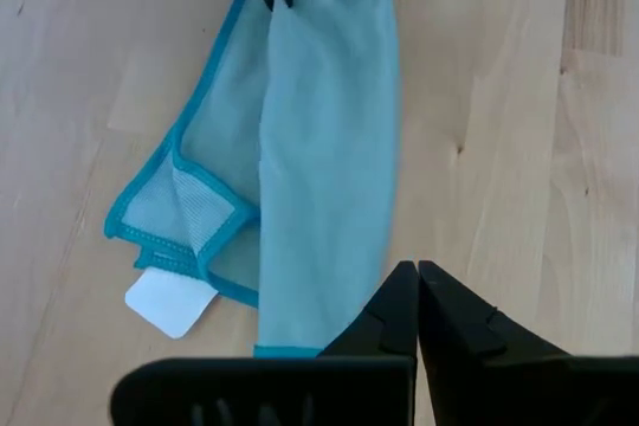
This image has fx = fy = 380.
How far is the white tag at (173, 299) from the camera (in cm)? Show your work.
Physical size ≈ 3.6 cm
Edges: (141, 274), (198, 319)
Size in pixels = sqrt((198 - 141)^2 + (319 - 274)^2) = 73 px
Distance = focal length * physical size / size in pixels = 380 * 3.6 / 73 = 18.7 cm
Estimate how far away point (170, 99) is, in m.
0.20
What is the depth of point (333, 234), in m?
0.19
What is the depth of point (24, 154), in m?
0.20
